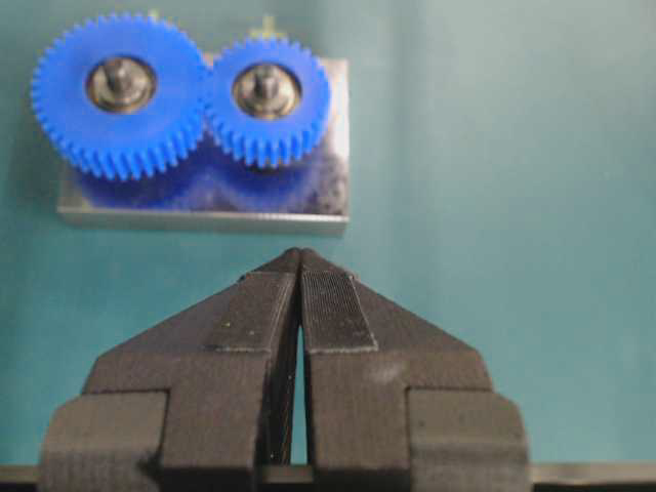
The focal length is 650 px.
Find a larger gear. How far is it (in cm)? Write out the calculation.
Location: (135, 133)
Opposite edges: (32, 90), (203, 103)
Size in pixels = sqrt((203 - 32)^2 + (103 - 90)^2) = 171 px
True size: about 7.9 cm
Depth = focal length * true size / size in pixels = 650 * 7.9 / 171 = 30.0 cm
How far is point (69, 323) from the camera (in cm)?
32.5
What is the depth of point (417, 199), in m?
0.362
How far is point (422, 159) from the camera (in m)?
0.372
